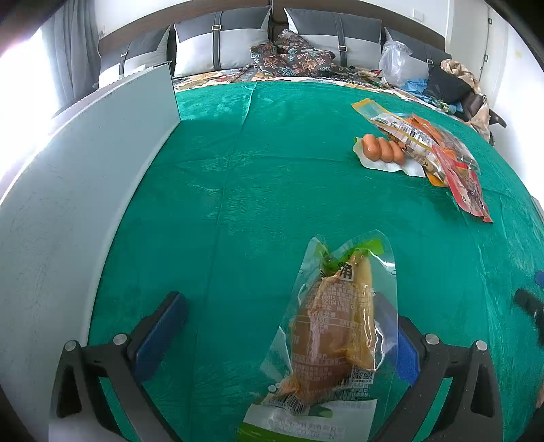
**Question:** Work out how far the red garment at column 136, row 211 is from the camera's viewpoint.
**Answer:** I can't see the red garment here.

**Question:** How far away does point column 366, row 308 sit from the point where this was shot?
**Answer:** about 8.7 centimetres

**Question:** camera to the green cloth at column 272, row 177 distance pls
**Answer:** about 19.0 centimetres

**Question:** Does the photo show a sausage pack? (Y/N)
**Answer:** Y

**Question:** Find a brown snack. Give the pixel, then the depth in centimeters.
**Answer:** column 333, row 326, 8.2 centimetres

